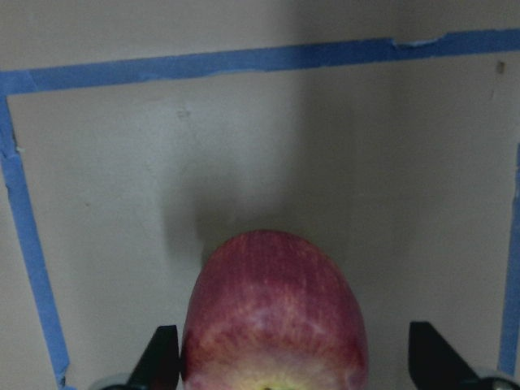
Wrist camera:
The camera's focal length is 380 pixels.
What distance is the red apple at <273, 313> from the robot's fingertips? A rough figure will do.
roughly 3 centimetres

